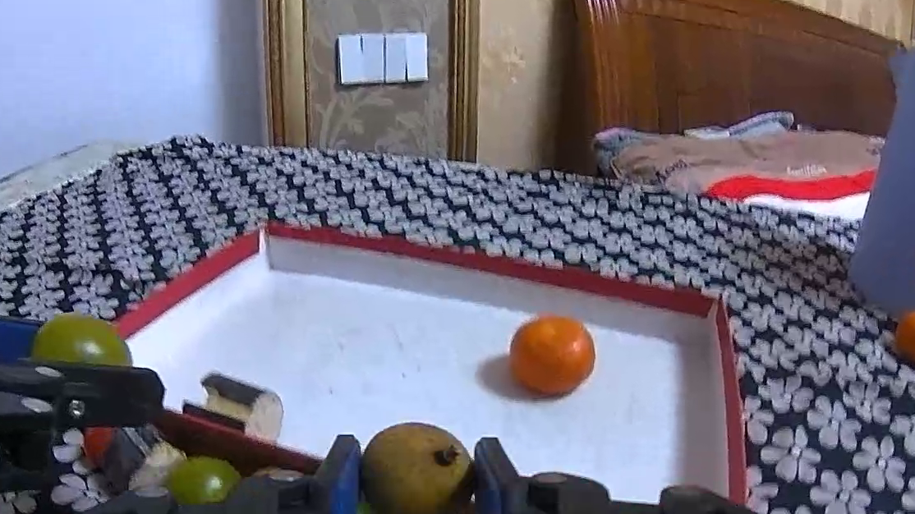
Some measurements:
- Tell me whether the small orange at pixel [551, 353] has to head closer to the camera or farther from the camera to reach the green tomato at pixel [67, 338]. Return JSON.
- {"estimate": "closer"}
- Considering the gripper fingers open to 20 millimetres, is the small orange at pixel [551, 353] too wide to fit between them? Return JSON.
- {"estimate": true}
- Looking at the picture, would you say the green tomato at pixel [67, 338] is left or right of the small orange at pixel [551, 353]? Return JSON.
- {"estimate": "left"}
